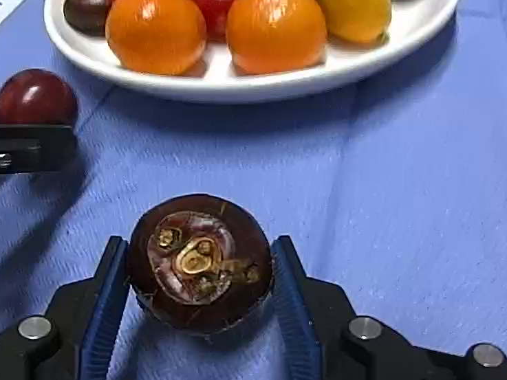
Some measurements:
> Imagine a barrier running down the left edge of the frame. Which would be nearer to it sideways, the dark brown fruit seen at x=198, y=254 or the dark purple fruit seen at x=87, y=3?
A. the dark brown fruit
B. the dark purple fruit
B.
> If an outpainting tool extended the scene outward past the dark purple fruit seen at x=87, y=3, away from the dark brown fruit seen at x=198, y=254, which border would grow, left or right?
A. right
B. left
B.
